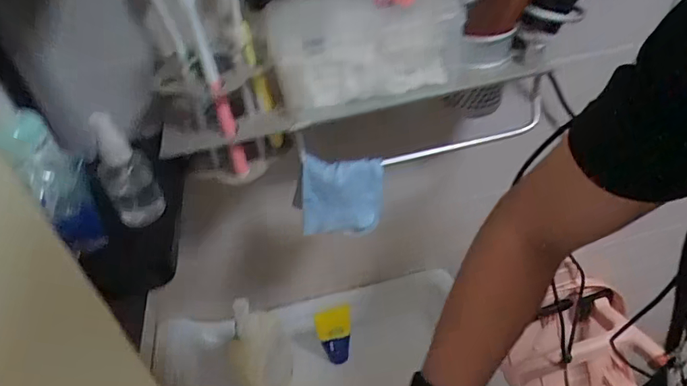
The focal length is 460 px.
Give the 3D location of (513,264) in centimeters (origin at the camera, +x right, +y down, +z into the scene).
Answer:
(14.5, 6.1, 39.1)

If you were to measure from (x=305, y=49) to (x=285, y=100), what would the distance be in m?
0.057

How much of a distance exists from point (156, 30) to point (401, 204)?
1.240ft

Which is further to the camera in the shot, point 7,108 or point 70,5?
point 70,5

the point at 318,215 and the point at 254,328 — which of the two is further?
the point at 254,328

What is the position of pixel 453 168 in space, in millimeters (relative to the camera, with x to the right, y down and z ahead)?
(150, -34, 628)

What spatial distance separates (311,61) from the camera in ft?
1.321

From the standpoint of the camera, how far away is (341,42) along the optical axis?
0.393 m

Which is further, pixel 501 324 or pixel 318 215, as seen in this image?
pixel 318 215

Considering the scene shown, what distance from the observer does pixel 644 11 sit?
0.527 m

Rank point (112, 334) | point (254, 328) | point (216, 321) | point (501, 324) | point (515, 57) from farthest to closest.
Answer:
point (216, 321), point (254, 328), point (515, 57), point (501, 324), point (112, 334)

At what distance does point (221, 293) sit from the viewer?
72.8 centimetres

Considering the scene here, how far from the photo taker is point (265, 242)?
0.658 metres

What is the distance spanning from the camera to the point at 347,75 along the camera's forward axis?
0.426 meters

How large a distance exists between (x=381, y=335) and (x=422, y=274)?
0.386 ft

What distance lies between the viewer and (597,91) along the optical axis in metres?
0.570

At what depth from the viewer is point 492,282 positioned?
403 millimetres

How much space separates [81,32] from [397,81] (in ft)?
1.119

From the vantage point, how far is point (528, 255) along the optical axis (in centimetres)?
38.5

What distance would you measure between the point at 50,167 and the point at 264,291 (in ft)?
1.321

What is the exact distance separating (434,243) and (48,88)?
0.550 metres

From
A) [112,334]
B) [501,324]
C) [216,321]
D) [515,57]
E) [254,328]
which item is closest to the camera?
[112,334]

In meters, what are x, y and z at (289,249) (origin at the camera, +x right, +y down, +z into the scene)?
(-0.079, 0.083, 0.677)
